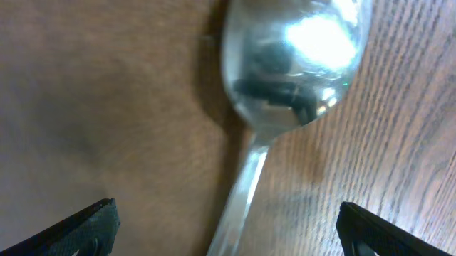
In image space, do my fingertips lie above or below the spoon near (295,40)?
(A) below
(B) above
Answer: A
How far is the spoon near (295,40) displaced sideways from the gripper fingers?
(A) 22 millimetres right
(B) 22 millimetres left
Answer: A
